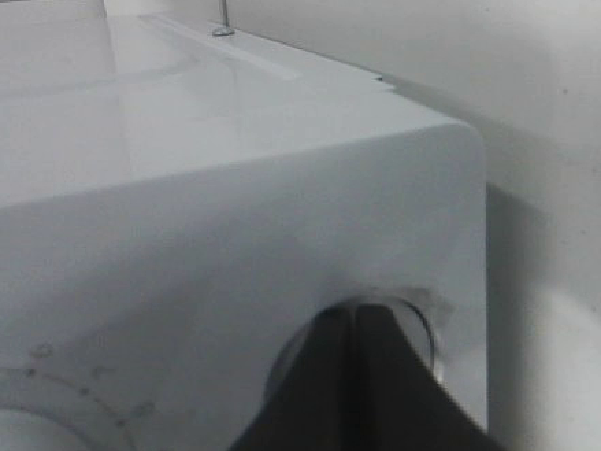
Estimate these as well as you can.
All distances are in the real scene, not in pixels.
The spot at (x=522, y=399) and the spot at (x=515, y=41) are 78 mm apart.
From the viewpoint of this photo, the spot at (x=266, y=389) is 117 mm away.
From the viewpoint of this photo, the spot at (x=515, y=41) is 133 mm away.
